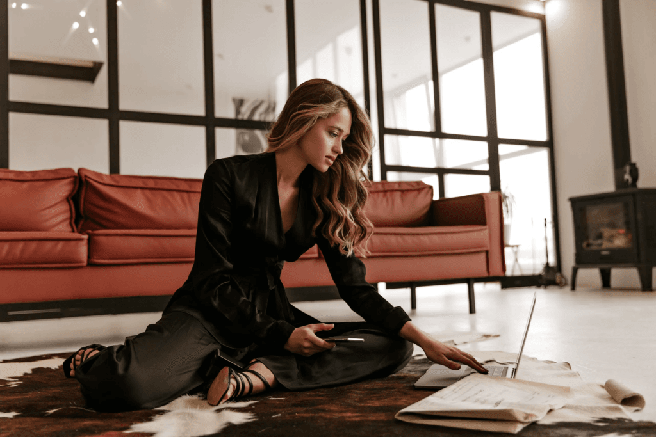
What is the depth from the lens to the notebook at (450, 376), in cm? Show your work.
Edges: (414, 385), (535, 302)
Actual size across the view ≈ 36.7 cm
Size in the image = √((535 - 414)² + (385 - 302)²) = 147 px
Focal length ≈ 510 px
Distance from the camera = focal length · actual size / size in the image = 510 · 36.7 / 147 = 127.3 cm
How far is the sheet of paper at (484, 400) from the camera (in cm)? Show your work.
Edges: (400, 412), (569, 388)
Actual size across the view ≈ 33.9 cm
Size in the image = √((569 - 400)² + (412 - 388)²) = 171 px
Distance from the camera = focal length · actual size / size in the image = 510 · 33.9 / 171 = 101.1 cm
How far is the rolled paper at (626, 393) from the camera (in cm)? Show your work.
Edges: (604, 384), (644, 406)
Actual size across the view ≈ 9.8 cm
Size in the image = √((644 - 604)² + (406 - 384)²) = 46 px
Distance from the camera = focal length · actual size / size in the image = 510 · 9.8 / 46 = 108.7 cm
